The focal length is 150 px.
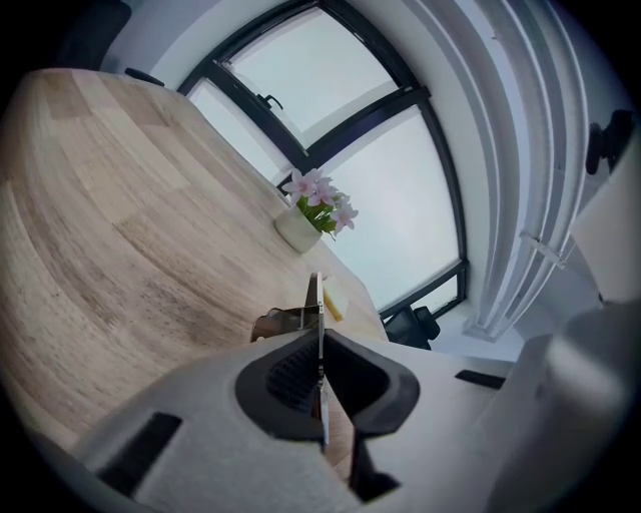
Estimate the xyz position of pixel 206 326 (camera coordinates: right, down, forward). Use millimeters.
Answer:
(-110, 69, 118)

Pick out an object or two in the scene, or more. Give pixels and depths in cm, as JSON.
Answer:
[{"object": "flower pot", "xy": [297, 229], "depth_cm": 35.8}]

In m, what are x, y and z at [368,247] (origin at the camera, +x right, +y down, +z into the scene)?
(0.383, -0.055, 1.196)

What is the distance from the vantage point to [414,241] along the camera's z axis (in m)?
1.207

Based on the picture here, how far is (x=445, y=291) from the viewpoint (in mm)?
1629

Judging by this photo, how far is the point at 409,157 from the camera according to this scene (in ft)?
2.721

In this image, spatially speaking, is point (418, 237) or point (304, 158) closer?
point (304, 158)

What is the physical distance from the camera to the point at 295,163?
760 mm

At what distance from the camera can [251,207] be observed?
1.060 ft

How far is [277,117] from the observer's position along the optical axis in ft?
2.143

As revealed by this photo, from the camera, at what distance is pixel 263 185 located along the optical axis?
477mm

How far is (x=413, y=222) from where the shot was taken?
110.1 cm

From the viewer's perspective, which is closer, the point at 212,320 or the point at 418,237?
the point at 212,320

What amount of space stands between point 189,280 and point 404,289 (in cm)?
180.1

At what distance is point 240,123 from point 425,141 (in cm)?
116.7

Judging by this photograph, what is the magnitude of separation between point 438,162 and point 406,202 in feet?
1.321

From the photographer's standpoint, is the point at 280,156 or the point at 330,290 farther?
the point at 280,156

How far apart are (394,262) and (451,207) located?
71.3 centimetres
